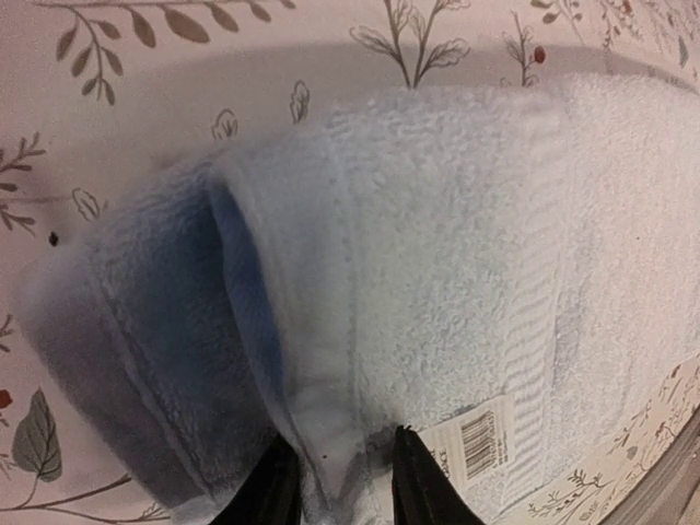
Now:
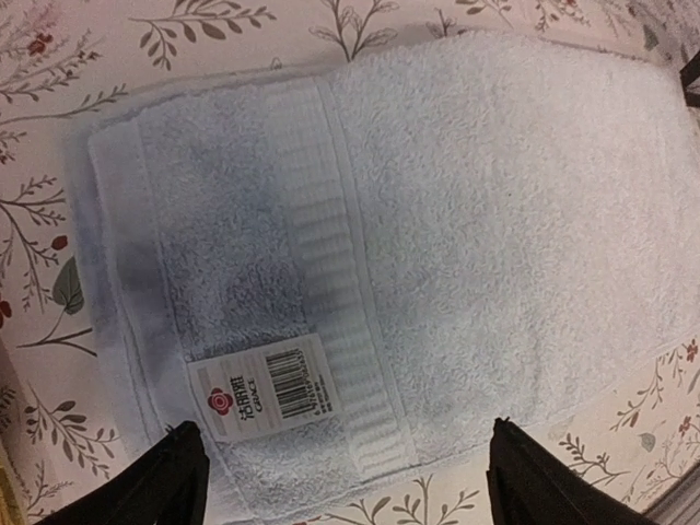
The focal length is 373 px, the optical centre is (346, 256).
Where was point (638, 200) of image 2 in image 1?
[672, 256]
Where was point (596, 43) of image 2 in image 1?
[647, 63]
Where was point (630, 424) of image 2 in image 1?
[622, 445]
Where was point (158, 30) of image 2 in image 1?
[86, 23]
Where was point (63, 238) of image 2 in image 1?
[5, 394]
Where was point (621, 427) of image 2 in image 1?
[615, 449]
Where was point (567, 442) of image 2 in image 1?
[573, 476]
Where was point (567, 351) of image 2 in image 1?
[599, 423]
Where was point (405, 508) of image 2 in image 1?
out of view
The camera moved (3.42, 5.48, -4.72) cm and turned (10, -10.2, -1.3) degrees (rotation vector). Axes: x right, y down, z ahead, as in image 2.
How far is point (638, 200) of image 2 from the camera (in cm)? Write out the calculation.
Same point in image 1: (672, 256)
Lens distortion: too large to triangulate
Estimated depth ≈ 15.2 cm
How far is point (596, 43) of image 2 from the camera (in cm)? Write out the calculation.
Same point in image 1: (647, 63)
Lens distortion: too large to triangulate
Estimated depth ≈ 17.0 cm
